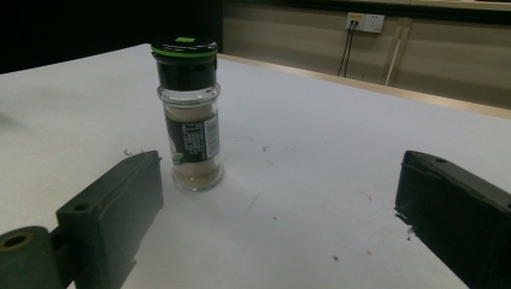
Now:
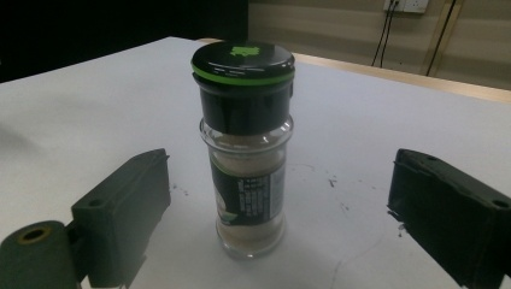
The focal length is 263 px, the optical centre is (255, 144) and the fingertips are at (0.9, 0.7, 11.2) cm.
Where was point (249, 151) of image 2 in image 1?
[188, 103]
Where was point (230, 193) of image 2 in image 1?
[177, 135]
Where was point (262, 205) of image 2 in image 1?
[200, 145]
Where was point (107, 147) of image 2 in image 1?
[87, 126]
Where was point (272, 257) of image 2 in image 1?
[212, 191]
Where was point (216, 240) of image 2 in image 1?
[171, 182]
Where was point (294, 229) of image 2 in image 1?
[231, 176]
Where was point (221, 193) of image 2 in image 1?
[172, 138]
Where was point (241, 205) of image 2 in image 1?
[185, 145]
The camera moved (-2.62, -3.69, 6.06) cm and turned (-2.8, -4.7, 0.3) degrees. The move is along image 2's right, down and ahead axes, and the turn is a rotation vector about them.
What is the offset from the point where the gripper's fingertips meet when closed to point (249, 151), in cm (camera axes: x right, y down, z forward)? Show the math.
Match in image 1: (188, 103)
Lens distortion: small
Without the rotation = (188, 103) rotated by (2.8, 4.7, -0.3) degrees = (210, 91)
Disparity in y = 91 - 151 = -60 px
Pixels from centre = 91 - 144 = -53 px
Depth = (focal length * move down - pixels from centre * move ahead) / disparity = (263 * (-3.69) - (-53) * 6.06) / (-60) = (-970.47 - (-321.18)) / (-60) = -649.29 / (-60) = 10.8 cm
Right of the camera = (x - centre x) * depth / focal length = (249 - 255) * 10.8 / 263 = -0.2 cm
Down from the camera = (y - centre y) * depth / focal length = (151 - 144) * 10.8 / 263 = 0.3 cm
From the fingertips = (right, down, depth) - fingertips = (-0.2, 0.3, 10.8) - (0.9, 0.7, 11.2) = (-1.1, -0.4, -0.4) cm
Is that point where the fingertips would close? yes
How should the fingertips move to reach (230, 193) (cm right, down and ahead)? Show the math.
Match in image 1: (177, 135)
Lens distortion: small
Without the rotation = (177, 135) rotated by (2.8, 4.7, -0.3) degrees = (200, 123)
Disparity in y = 123 - 193 = -70 px
Pixels from centre = 123 - 144 = -21 px
Depth = (focal length * move down - pixels from centre * move ahead) / disparity = (263 * (-3.69) - (-21) * 6.06) / (-70) = (-970.47 - (-127.26)) / (-70) = -843.21 / (-70) = 12.0 cm
Right of the camera = (x - centre x) * depth / focal length = (230 - 255) * 12.0 / 263 = -1.1 cm
Down from the camera = (y - centre y) * depth / focal length = (193 - 144) * 12.0 / 263 = 2.2 cm
From the fingertips = (right, down, depth) - fingertips = (-1.1, 2.2, 12.0) - (0.9, 0.7, 11.2) = (-2.0, 1.5, 0.8) cm
Is that point where the fingertips would close? maybe
